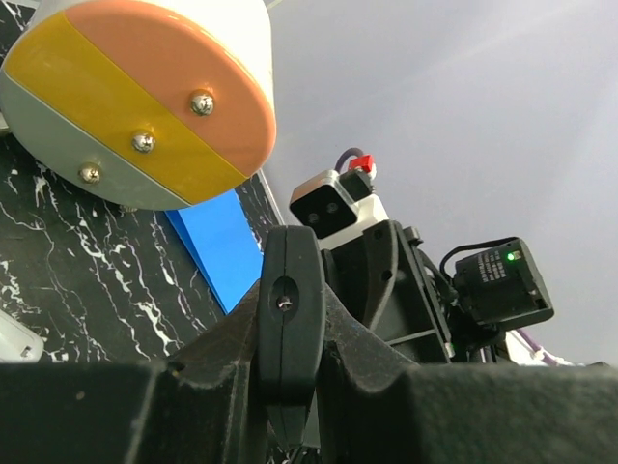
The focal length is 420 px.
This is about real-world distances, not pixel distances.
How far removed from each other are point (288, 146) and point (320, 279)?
82.1 centimetres

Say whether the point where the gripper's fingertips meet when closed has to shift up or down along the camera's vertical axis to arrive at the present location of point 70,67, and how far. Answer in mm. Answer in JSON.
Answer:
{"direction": "up", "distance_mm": 150}

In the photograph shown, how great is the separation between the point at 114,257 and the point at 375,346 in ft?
1.51

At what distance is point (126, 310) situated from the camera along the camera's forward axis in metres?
0.47

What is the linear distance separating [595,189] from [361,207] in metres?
0.58

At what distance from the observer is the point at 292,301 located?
0.09 m

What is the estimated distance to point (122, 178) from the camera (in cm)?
43.1

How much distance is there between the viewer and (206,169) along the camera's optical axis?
43.1cm

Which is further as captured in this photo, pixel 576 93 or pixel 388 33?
pixel 388 33

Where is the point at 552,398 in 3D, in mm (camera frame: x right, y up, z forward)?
(19, -13, 32)

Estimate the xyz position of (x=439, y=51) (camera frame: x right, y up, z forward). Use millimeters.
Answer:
(229, 315, 736)

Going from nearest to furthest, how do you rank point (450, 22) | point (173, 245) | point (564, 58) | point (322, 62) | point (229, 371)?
1. point (229, 371)
2. point (173, 245)
3. point (564, 58)
4. point (450, 22)
5. point (322, 62)

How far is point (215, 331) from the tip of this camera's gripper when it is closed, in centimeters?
5.6

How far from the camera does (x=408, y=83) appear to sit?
2.521 ft

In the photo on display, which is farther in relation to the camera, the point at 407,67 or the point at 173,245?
the point at 407,67

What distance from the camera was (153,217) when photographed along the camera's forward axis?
0.55m

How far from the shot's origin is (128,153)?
0.40 meters

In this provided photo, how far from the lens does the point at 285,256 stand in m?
0.09

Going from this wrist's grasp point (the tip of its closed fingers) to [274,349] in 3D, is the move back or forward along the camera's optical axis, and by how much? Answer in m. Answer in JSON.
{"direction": "back", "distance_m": 0.066}

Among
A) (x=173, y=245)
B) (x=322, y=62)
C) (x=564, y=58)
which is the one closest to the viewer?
(x=173, y=245)

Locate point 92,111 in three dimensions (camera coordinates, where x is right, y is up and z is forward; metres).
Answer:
(-0.190, 0.105, 0.360)

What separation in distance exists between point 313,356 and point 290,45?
0.85 meters

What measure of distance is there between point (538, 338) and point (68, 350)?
78.1cm

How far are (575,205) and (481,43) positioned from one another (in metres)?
0.32

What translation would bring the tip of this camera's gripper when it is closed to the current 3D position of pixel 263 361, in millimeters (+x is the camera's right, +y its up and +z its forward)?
(-3, -6, -67)

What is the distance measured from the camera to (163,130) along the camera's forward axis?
1.258 feet

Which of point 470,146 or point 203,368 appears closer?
point 203,368
